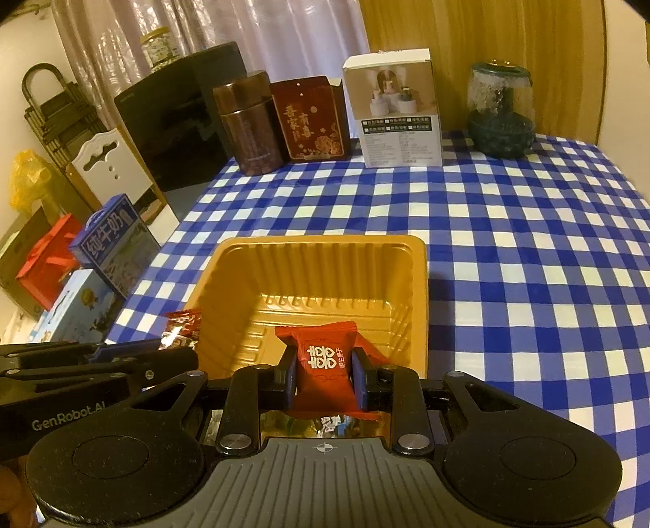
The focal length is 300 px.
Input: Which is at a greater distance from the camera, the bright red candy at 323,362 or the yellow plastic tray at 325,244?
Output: yellow plastic tray
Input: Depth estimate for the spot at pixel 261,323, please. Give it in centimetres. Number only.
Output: 31.8
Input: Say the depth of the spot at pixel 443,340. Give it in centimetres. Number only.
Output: 25.7
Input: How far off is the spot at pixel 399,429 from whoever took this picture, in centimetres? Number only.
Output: 6.2
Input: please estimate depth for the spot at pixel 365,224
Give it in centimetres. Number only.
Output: 38.9
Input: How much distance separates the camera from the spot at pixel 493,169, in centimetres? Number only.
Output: 40.9
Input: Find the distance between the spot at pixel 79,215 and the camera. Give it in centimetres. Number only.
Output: 137.7
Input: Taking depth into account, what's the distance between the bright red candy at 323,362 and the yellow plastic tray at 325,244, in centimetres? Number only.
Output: 17.5
